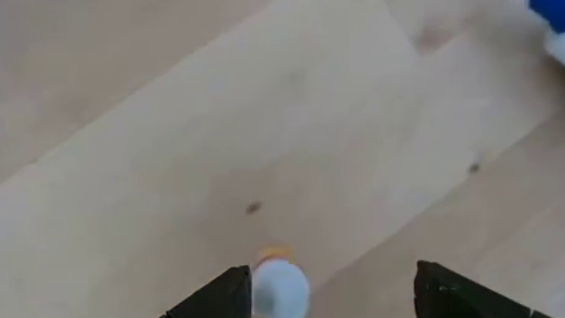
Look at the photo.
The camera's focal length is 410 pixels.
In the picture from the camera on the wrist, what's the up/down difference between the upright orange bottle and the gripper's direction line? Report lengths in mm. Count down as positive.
8
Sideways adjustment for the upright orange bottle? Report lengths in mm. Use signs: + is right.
-14
